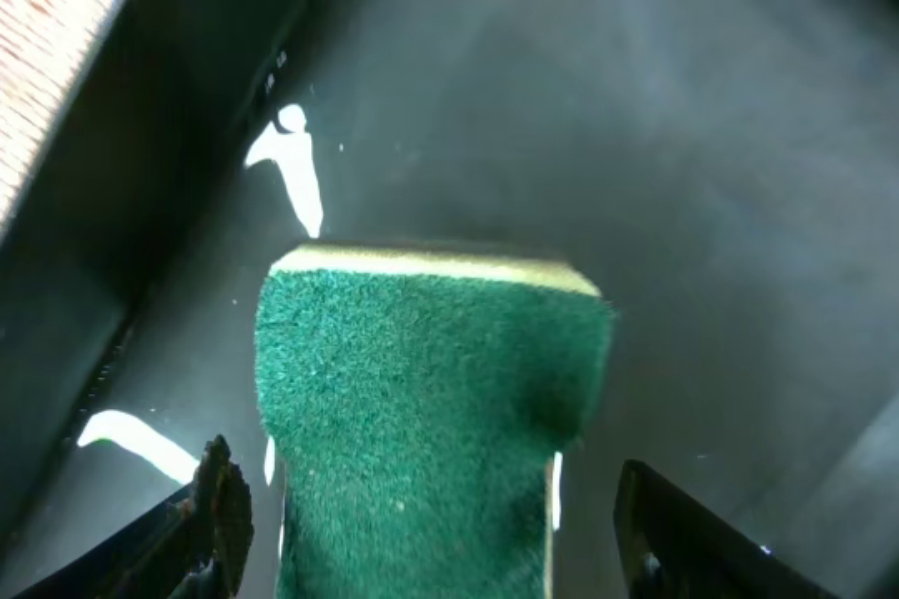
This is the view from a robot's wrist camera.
Question: Where does the sponge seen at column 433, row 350 lie vertically with respect to the gripper's line of approach, according to the wrist camera?
Answer: up: 2.8 centimetres

Question: how far left or right do the fingers have to go to be in line with the sponge
Answer: right: 0.1 centimetres

